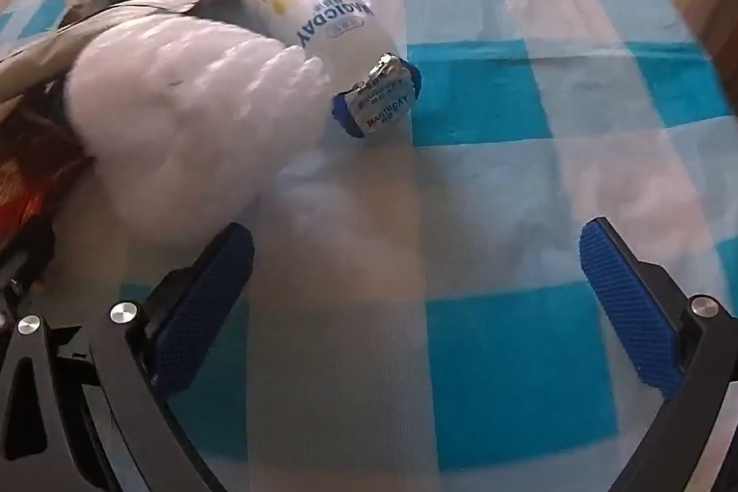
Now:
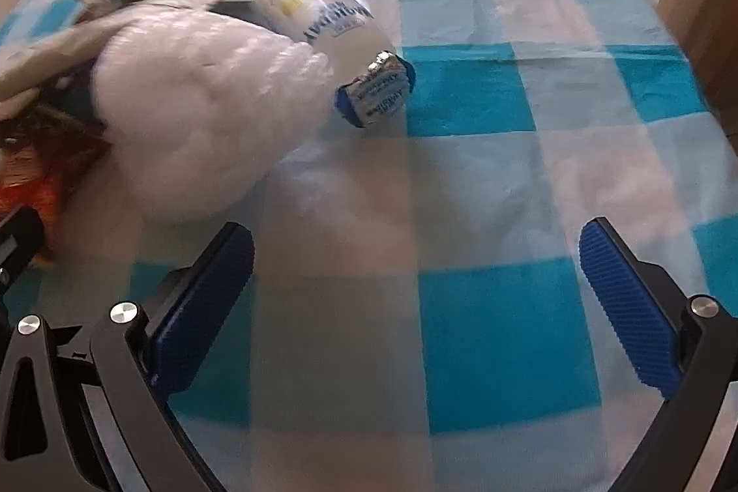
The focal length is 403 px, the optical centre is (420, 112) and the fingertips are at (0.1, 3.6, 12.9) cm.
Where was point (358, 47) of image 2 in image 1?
[356, 50]
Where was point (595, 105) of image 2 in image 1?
[614, 109]
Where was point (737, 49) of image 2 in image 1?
out of view
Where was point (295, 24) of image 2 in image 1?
[288, 23]
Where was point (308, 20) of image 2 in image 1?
[302, 18]
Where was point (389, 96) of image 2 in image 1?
[393, 103]
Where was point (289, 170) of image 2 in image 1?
[283, 185]
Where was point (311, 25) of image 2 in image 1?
[305, 23]
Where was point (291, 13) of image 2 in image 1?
[283, 10]
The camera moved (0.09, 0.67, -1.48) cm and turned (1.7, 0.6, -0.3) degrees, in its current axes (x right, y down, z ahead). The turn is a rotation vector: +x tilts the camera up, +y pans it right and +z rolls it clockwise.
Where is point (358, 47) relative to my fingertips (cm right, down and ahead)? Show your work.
Same point in image 1: (356, 50)
Lens distortion: small
Without the rotation = (356, 50) rotated by (-1.7, -0.6, 0.3) degrees = (352, 62)
Parallax in y = 62 - 47 = 15 px
Pixels from centre = 62 - 112 = -50 px
Depth = (focal length * move down - pixels from centre * move ahead) / parallax = (403 * 0.67 - (-50) * (-1.48)) / 15 = (270.01 - 74) / 15 = 196.01 / 15 = 13.1 cm
Right of the camera = (x - centre x) * depth / focal length = (358 - 420) * 13.1 / 403 = -2.0 cm
Down from the camera = (y - centre y) * depth / focal length = (47 - 112) * 13.1 / 403 = -2.1 cm
From the fingertips = (right, down, depth) - fingertips = (-2.0, -2.1, 13.1) - (0.1, 3.6, 12.9) = (-2.1, -5.7, 0.2) cm
Between the fingers? no
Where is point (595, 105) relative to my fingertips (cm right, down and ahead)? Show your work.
Same point in image 1: (614, 109)
Lens distortion: large, but it mostly cancels out here
Without the rotation = (614, 109) rotated by (-1.7, -0.6, 0.3) degrees = (609, 122)
Parallax in y = 122 - 105 = 17 px
Pixels from centre = 122 - 112 = 10 px
Depth = (focal length * move down - pixels from centre * move ahead) / parallax = (403 * 0.67 - 10 * (-1.48)) / 17 = (270.01 - (-14.8)) / 17 = 284.81 / 17 = 16.8 cm
Right of the camera: about 7.8 cm
Down from the camera: about -0.3 cm
From the fingertips = (right, down, depth) - fingertips = (7.8, -0.3, 16.8) - (0.1, 3.6, 12.9) = (7.7, -3.9, 3.9) cm
Between the fingers? no
